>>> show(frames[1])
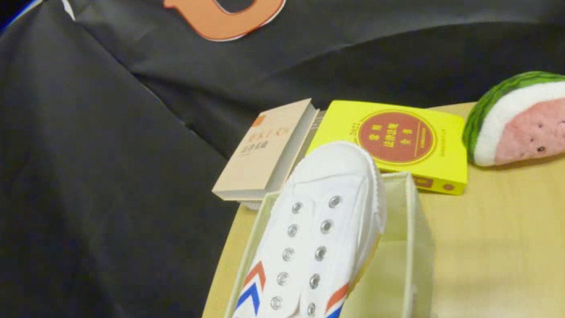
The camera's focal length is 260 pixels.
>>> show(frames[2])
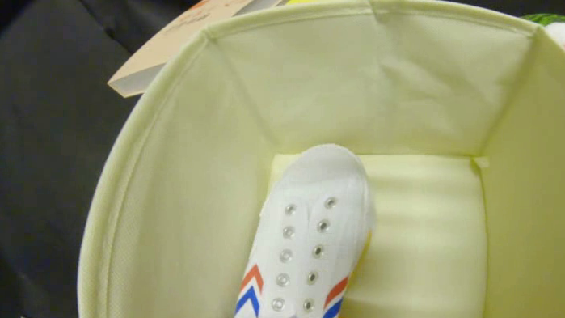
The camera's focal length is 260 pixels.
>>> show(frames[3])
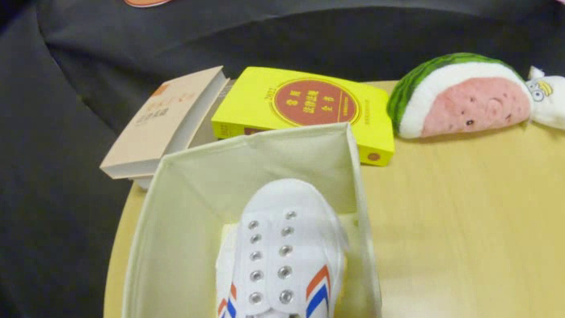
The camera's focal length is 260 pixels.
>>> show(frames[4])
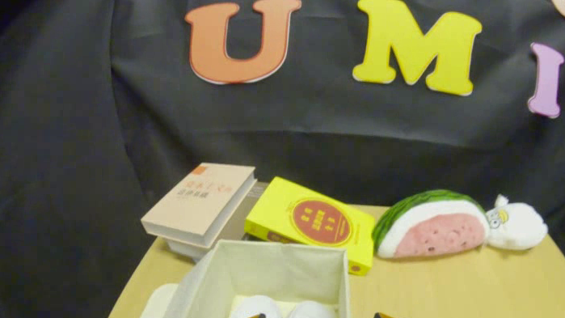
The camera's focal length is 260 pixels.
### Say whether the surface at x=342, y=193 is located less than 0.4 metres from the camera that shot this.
No

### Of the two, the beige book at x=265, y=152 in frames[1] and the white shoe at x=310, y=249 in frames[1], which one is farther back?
Probably the beige book.

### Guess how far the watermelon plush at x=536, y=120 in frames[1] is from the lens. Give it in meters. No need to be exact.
Its depth is about 0.24 metres.

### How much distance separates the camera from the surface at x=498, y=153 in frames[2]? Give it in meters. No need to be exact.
Roughly 0.15 metres from the viewpoint.

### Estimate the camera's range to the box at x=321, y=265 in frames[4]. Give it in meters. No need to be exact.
It's roughly 0.33 metres from the lens.

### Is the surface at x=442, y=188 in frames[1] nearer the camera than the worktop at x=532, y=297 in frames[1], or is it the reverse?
The worktop at x=532, y=297 in frames[1] sits closer.

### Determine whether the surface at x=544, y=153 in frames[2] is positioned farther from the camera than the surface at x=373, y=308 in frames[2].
No

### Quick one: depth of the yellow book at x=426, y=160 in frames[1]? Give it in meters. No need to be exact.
I'd say 0.35 metres.

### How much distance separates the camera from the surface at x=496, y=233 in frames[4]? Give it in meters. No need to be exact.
Around 0.44 metres.

